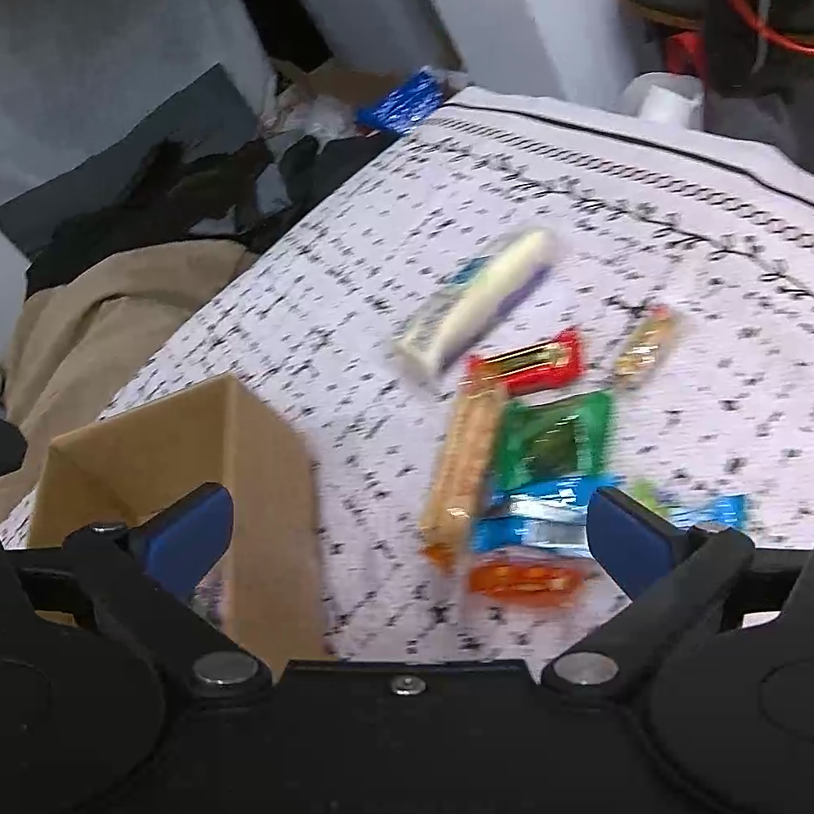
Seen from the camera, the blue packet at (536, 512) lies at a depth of 10.7 inches.
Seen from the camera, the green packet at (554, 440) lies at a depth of 10.9 inches.
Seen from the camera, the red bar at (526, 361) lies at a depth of 13.0 inches.
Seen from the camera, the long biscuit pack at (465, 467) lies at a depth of 11.1 inches.
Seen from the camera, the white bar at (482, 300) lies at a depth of 14.6 inches.
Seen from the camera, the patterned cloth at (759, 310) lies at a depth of 11.6 inches.
